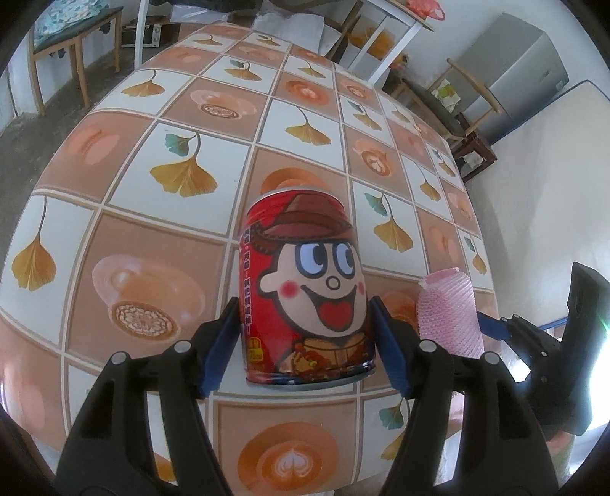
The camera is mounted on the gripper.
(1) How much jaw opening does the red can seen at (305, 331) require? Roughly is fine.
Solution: approximately 6 cm
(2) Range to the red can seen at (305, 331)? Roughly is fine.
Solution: approximately 9 cm
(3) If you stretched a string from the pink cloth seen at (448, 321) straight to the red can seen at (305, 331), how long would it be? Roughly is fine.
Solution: approximately 14 cm
